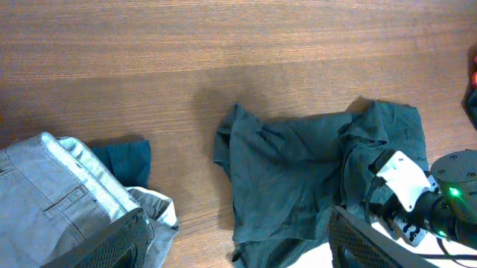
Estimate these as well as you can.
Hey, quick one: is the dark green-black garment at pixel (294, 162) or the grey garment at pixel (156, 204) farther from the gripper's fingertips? the dark green-black garment
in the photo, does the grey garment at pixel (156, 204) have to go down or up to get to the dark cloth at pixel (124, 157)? up
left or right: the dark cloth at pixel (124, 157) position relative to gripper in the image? left
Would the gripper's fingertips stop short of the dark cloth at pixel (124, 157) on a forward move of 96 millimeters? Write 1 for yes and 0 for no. 1
